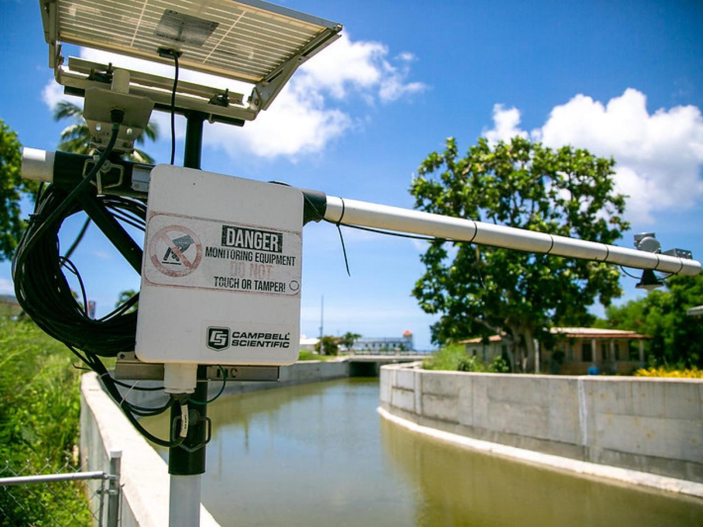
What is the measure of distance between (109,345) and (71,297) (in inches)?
10.1

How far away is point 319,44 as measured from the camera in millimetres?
2283

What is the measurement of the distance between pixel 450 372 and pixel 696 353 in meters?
15.2

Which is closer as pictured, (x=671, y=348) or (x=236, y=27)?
(x=236, y=27)

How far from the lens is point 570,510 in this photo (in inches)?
362

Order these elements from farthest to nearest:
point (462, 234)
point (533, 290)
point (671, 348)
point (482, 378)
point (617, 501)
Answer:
1. point (671, 348)
2. point (533, 290)
3. point (482, 378)
4. point (617, 501)
5. point (462, 234)

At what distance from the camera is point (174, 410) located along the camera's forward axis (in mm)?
2139

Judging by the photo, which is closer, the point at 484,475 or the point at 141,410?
the point at 141,410

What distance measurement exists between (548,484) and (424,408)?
23.0 feet

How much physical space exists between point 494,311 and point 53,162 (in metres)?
18.6

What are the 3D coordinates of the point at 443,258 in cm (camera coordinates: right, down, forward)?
(327, -19, 2010)

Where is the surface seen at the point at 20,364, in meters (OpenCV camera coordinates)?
(-5.15, 1.58, 8.66)

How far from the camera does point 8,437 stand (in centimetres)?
618

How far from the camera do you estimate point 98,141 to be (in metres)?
2.19

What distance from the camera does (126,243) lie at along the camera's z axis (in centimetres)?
223

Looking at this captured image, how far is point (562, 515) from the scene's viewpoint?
8975 mm

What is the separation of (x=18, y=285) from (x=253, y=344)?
0.92 metres

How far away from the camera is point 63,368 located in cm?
1326

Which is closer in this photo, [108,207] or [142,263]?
[142,263]

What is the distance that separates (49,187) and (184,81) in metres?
0.74

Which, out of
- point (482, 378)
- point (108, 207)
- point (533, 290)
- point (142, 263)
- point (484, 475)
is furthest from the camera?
point (533, 290)

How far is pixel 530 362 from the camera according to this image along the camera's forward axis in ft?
64.9

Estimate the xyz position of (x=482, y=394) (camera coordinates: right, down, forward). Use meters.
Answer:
(3.42, 3.45, 14.85)
